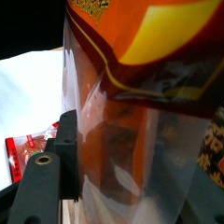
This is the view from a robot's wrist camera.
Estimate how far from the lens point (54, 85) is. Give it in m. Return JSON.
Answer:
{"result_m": 0.480}
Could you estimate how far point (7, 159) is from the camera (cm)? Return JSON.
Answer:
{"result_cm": 30.3}
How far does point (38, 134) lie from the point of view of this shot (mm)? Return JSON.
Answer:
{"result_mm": 321}
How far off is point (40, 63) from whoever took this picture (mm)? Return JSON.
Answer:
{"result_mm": 554}
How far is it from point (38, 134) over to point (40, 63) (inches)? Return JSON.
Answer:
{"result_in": 11.9}
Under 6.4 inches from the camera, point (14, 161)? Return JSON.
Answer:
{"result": false}
